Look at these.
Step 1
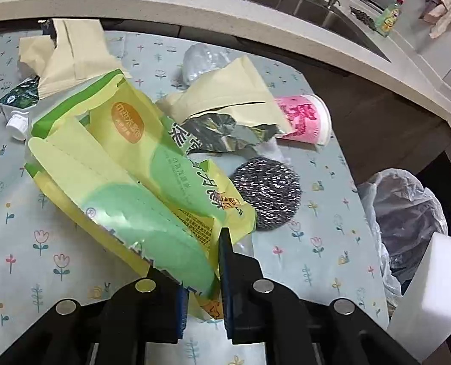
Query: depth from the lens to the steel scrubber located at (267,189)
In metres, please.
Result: around 0.251 m
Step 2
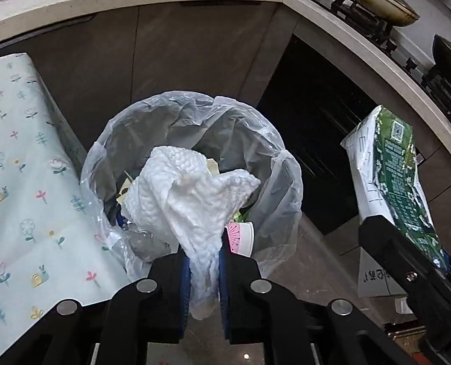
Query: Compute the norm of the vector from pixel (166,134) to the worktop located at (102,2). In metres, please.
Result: around 0.299 m
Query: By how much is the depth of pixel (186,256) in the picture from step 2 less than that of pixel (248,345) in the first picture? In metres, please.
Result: 0.101 m
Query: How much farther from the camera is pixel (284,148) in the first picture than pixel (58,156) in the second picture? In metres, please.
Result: 0.098 m
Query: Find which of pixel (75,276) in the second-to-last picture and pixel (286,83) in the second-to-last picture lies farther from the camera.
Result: pixel (286,83) in the second-to-last picture
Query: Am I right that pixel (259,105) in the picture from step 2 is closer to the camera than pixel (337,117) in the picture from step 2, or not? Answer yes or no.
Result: no
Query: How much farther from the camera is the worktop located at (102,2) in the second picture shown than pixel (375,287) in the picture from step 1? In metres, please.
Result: 0.092 m
